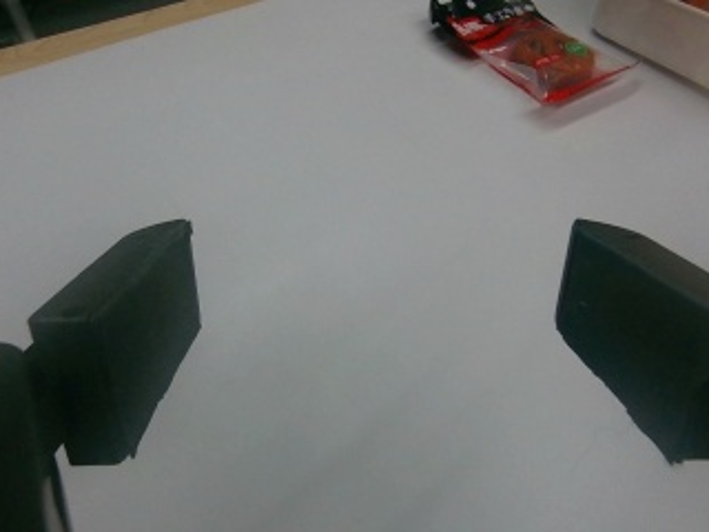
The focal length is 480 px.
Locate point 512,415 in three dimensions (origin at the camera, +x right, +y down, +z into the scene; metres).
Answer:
(0.068, 0.064, 0.207)

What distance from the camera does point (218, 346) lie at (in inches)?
8.47

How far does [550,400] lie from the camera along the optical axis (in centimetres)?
21.2

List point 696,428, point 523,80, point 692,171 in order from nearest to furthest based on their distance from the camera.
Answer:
point 696,428
point 692,171
point 523,80

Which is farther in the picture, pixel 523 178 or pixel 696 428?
pixel 523 178

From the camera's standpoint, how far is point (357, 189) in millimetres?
285

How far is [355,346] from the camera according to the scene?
22.1 centimetres

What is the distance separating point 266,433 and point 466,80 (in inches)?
11.71

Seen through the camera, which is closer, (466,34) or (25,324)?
(25,324)

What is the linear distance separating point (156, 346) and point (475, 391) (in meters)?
0.163

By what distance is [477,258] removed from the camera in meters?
0.260

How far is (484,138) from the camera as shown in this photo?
1.067ft

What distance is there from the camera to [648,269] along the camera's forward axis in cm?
7.8

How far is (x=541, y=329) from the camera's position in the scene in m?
0.235

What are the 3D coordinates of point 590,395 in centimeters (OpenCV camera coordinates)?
(10.6, 5.8, 21.5)

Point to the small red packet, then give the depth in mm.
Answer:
(541, 52), 361 mm

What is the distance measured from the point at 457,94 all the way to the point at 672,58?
18.2cm

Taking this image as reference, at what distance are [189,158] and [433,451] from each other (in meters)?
0.215
